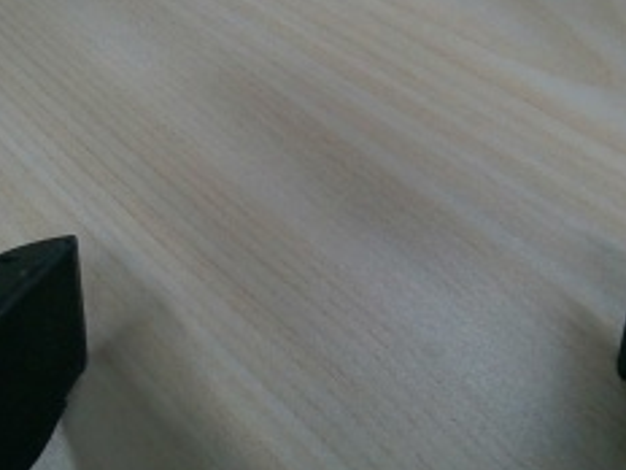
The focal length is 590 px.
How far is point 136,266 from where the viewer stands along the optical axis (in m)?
0.107

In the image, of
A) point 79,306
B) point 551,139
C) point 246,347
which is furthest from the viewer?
point 551,139

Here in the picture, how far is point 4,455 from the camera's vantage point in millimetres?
64

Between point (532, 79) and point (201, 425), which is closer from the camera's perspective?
point (201, 425)

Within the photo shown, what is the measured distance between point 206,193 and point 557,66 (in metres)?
0.082

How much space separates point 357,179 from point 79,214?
54mm

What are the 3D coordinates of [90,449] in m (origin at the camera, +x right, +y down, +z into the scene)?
(-0.036, 0.035, 0.094)

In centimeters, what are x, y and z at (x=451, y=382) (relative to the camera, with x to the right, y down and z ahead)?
(2.3, 2.5, 10.0)

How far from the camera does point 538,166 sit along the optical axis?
119 millimetres

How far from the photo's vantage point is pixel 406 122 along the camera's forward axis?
4.84 inches

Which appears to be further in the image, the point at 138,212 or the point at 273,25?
the point at 273,25

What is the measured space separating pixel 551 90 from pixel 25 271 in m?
0.110

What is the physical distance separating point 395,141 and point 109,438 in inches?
3.03

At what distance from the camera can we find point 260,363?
10.1 cm

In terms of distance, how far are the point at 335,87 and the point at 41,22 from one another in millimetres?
70

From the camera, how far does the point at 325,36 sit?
0.133 m

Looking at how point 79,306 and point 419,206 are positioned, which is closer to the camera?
point 79,306

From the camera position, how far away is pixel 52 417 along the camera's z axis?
76 mm

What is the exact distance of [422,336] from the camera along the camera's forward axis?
104 mm

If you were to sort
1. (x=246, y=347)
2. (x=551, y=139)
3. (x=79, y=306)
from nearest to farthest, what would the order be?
(x=79, y=306), (x=246, y=347), (x=551, y=139)

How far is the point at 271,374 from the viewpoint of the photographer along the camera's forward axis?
10.0 cm

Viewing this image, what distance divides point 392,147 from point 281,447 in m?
0.062

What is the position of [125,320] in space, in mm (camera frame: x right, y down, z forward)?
(-33, 15, 103)
